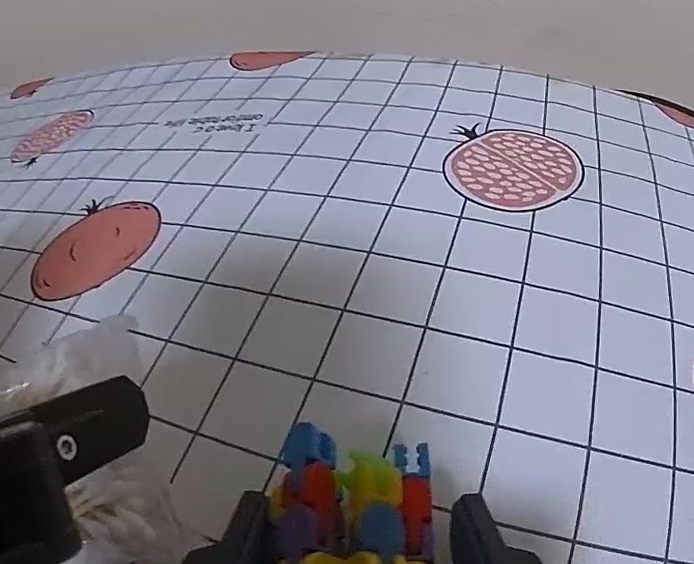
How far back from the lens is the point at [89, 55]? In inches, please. Roughly 19.3 inches.
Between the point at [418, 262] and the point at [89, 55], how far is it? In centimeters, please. roughly 50.9 centimeters
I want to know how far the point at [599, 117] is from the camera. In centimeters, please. About 25.6 centimeters from the camera.
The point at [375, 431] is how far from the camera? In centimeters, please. Its depth is about 14.5 centimeters.
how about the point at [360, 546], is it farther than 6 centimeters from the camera Yes
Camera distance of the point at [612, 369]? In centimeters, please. Its depth is about 14.9 centimeters.
